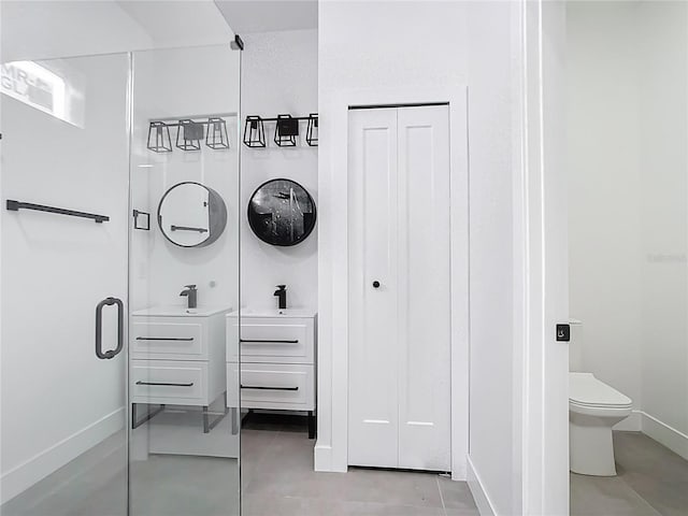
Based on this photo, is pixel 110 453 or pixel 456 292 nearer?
pixel 110 453

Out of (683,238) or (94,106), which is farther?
(683,238)

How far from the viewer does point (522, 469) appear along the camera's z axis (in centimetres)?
144

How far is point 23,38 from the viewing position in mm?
2096

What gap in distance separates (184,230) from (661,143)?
2.72 m

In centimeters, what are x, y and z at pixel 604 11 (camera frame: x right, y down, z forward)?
(168, -159, 285)

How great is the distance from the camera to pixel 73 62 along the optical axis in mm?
1705

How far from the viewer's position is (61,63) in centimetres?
171

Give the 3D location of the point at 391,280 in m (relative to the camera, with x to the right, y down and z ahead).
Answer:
(0.26, 0.12, 2.41)

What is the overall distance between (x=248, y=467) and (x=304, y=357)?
0.67 m

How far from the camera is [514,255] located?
5.03 feet

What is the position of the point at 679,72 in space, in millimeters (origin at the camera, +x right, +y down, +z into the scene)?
(1879, -1037, 2479)

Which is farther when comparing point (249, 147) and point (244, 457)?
point (249, 147)

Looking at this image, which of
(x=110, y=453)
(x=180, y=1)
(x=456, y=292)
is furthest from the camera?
(x=180, y=1)

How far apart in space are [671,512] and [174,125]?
265cm

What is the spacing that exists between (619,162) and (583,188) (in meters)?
0.27

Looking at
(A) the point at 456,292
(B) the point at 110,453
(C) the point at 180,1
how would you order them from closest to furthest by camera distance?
(B) the point at 110,453 → (A) the point at 456,292 → (C) the point at 180,1

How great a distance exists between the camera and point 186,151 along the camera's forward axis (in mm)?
1651

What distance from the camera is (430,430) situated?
2.37m

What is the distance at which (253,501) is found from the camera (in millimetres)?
2053

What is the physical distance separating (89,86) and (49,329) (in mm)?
938

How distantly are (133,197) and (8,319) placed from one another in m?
0.71

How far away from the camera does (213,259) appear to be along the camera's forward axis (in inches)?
65.2
